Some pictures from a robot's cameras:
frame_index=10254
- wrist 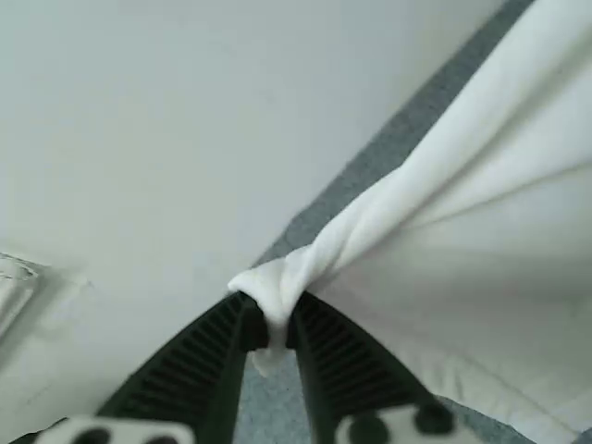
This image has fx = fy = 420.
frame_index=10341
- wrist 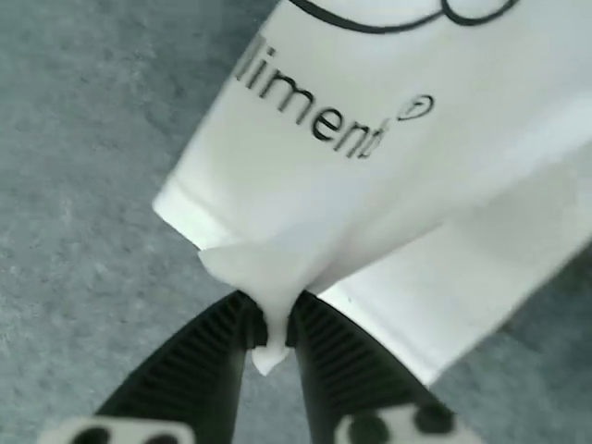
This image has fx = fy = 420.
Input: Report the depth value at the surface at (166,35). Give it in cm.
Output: 17.8
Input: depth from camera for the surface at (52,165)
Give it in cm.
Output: 20.6
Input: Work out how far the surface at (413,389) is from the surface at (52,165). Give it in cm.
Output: 19.7
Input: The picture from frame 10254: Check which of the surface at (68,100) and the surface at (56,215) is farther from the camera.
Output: surface at (56,215)
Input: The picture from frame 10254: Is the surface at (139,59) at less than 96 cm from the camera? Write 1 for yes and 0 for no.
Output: 1
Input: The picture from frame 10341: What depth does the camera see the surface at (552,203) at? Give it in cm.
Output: 14.7
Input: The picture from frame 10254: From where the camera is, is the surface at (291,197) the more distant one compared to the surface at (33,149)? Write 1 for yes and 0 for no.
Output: 1
